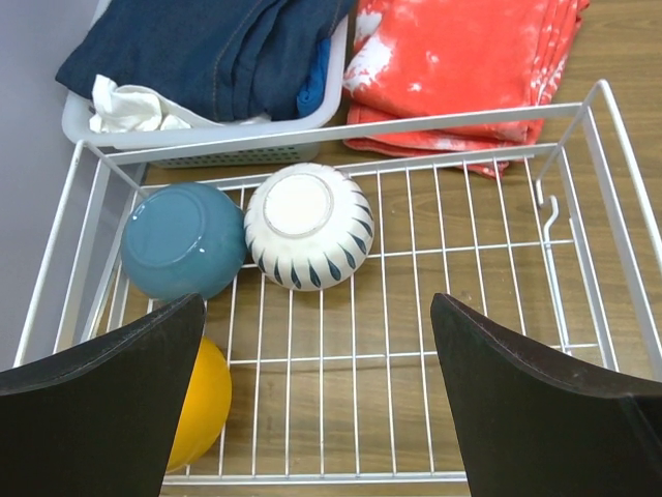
Taking the blue bowl at [184, 241] as the fixed target, in which direction, right or left, must the rack at [465, 260] travel within the frame? left
To drag the blue bowl at [184, 241] across to the yellow bowl at [201, 404], does it go up or down in the image? down
Compared to the yellow bowl at [201, 404], does the rack at [465, 260] lie to the left or the right in this wrist-camera image? right
Say whether the rack at [465, 260] appears up or down from the yellow bowl at [201, 404] in the image. up
